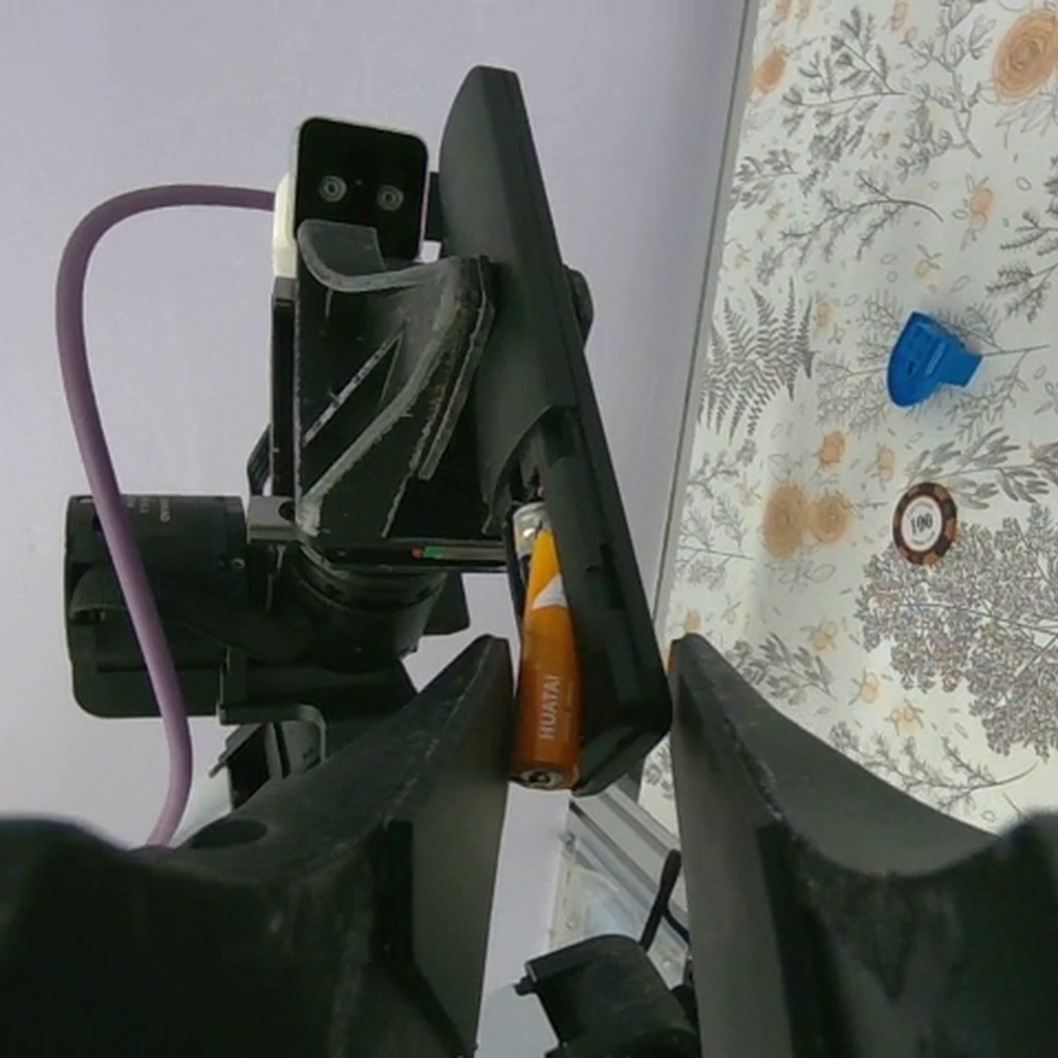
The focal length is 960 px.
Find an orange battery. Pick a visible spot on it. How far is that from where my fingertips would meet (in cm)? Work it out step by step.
Where the fingertips would meet: at (590, 657), depth ≈ 14.9 cm
Orange battery: at (543, 765), depth ≈ 13.6 cm
Forward = object depth - fingertip depth = 13.6 - 14.9 = -1.3 cm
Right of the fingertips ≈ -0.7 cm
Down from the fingertips ≈ 1.4 cm
Distance = √(forward² + right² + down²) = √((-1.3)² + (-0.7)² + 1.4²) = 2.0 cm
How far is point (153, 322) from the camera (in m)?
0.610
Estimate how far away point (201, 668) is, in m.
0.310
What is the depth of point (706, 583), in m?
0.641
